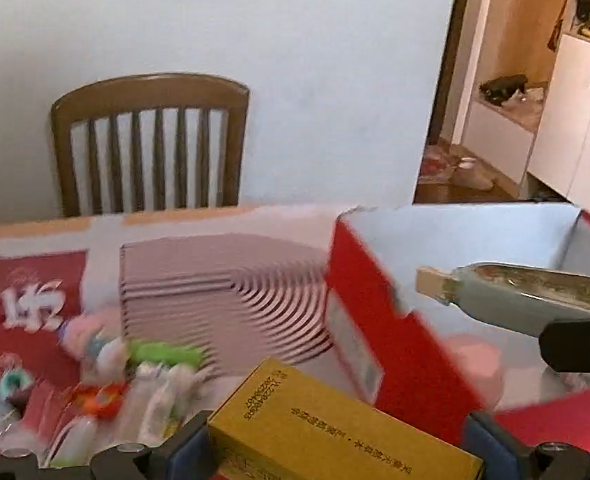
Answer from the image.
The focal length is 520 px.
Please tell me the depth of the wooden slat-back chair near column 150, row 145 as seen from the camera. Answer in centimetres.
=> 122.0 centimetres
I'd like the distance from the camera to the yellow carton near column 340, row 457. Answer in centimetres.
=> 11.7 centimetres
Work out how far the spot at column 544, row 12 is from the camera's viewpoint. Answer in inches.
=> 108.3 inches
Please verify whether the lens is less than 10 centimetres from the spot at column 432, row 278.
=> no
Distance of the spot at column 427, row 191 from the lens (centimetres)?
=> 275.5 centimetres
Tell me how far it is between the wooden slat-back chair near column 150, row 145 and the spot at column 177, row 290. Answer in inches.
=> 32.9 inches
